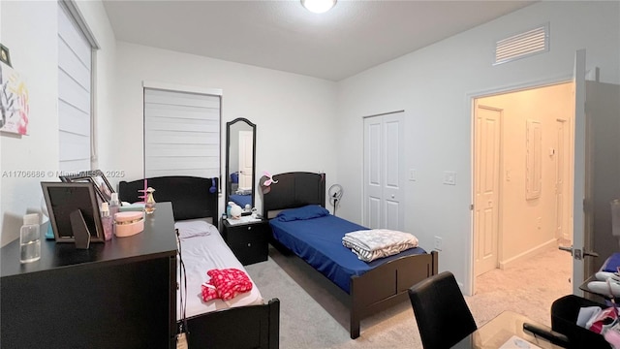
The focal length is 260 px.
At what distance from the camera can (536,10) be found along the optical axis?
7.34 ft

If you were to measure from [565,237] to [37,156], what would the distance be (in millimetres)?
6359

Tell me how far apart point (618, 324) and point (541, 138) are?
377 cm

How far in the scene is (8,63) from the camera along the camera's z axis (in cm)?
87

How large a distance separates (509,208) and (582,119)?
2.41 metres

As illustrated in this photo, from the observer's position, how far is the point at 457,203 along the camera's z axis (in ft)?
9.32

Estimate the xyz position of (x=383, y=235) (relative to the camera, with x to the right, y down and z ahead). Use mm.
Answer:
(713, 590, 2580)

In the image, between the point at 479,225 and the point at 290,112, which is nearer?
the point at 479,225

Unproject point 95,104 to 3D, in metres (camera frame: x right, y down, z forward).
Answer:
(-1.78, -0.58, 2.19)

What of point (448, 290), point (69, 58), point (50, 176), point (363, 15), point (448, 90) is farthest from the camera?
point (448, 90)

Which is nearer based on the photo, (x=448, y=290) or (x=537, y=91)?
(x=448, y=290)

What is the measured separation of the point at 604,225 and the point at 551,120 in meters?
2.92

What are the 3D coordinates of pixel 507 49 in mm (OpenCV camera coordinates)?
(1816, -1147, 2438)

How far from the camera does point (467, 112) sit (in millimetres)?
2730

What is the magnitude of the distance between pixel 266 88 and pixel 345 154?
1651 millimetres

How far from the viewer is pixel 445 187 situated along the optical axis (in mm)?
2959

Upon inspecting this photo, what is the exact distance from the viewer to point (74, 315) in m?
0.76

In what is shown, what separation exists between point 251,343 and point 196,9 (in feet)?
8.71

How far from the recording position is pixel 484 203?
10.7 ft

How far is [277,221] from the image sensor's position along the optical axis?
3650mm

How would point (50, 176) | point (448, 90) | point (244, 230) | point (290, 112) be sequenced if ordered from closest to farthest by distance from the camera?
point (50, 176), point (448, 90), point (244, 230), point (290, 112)

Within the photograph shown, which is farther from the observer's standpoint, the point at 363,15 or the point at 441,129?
the point at 441,129

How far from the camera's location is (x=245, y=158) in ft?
12.4
